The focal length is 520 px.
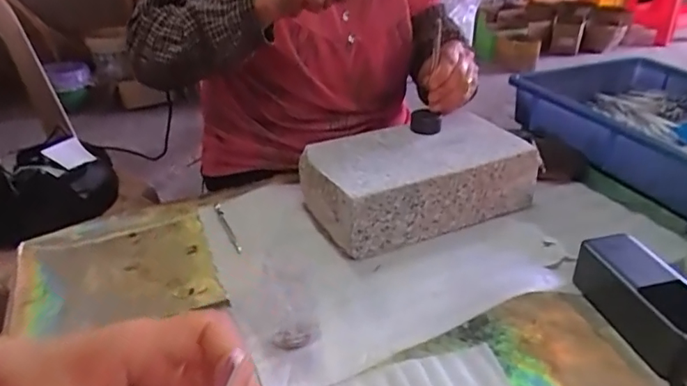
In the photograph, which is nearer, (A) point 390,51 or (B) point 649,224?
(B) point 649,224

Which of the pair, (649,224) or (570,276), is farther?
(649,224)

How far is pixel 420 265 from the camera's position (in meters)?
0.54

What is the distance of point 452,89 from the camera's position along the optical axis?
64.8cm

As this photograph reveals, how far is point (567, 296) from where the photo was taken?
502mm

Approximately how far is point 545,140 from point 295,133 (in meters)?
0.39

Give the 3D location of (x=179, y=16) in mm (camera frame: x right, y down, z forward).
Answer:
(-213, -229, 681)

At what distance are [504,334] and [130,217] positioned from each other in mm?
450

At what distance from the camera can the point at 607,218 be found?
0.63 meters

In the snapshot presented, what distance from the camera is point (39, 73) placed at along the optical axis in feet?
3.60

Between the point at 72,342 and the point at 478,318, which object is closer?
the point at 72,342

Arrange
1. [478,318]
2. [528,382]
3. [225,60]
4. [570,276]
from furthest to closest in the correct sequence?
1. [225,60]
2. [570,276]
3. [478,318]
4. [528,382]

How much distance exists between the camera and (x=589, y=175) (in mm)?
716

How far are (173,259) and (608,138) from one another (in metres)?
0.57

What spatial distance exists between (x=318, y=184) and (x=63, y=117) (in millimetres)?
786

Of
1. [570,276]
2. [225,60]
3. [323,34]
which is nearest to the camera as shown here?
[570,276]

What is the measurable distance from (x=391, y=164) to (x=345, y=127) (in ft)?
0.97

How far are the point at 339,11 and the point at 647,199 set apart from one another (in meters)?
0.50

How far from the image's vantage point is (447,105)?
2.183 ft

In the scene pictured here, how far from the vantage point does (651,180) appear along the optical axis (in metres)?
0.65

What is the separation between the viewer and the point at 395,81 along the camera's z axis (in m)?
0.84

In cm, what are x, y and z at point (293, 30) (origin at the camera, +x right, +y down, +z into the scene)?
(-7.7, -25.2, 81.2)

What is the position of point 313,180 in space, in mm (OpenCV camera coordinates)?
(-34, -15, 600)
